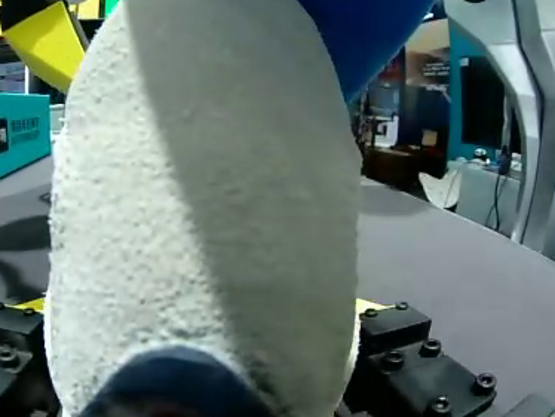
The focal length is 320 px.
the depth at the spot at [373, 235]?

It's 11.3 in away.

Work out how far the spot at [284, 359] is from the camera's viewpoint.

Around 1.9 in.

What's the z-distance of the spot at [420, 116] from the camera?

Close to 147.6 in.

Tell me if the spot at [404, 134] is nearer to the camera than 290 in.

Yes

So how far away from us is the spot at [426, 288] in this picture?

Roughly 7.7 in from the viewpoint.

